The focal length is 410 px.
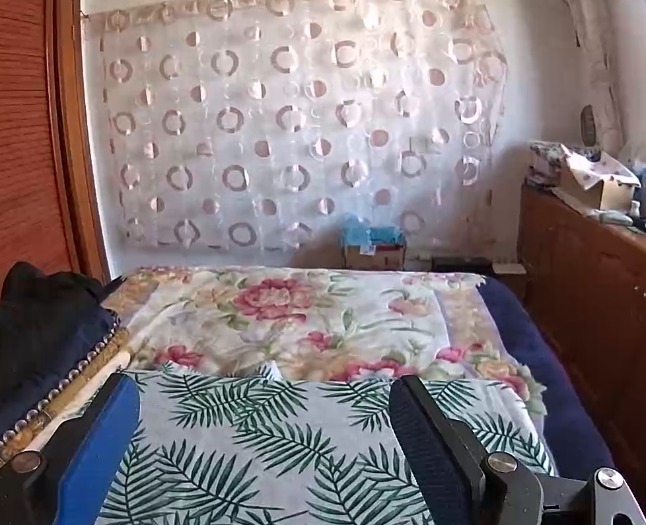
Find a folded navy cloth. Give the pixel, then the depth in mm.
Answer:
(30, 393), 348 mm

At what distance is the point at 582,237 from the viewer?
4.984 feet

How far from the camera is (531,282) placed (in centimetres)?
197.8

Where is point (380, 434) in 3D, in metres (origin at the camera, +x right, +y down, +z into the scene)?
(0.064, 0.179, 0.413)

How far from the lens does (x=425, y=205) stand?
83.04 inches

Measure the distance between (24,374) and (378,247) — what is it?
1739 millimetres

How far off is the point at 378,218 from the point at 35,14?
1.797 m

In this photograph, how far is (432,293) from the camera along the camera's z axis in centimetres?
139.3

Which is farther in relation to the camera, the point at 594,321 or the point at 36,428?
the point at 594,321

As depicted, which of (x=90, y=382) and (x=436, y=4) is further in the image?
(x=436, y=4)

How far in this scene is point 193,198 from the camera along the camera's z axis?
214.7 cm

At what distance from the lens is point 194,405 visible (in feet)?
1.482

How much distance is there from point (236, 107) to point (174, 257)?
0.908 metres

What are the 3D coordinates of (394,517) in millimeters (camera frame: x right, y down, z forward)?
(69, 218, 309)

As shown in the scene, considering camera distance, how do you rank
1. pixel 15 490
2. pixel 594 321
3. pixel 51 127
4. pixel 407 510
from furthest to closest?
pixel 594 321 → pixel 51 127 → pixel 407 510 → pixel 15 490

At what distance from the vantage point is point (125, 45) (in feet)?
6.108

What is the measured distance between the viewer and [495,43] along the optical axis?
182.1 cm

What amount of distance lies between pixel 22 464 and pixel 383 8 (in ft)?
7.262
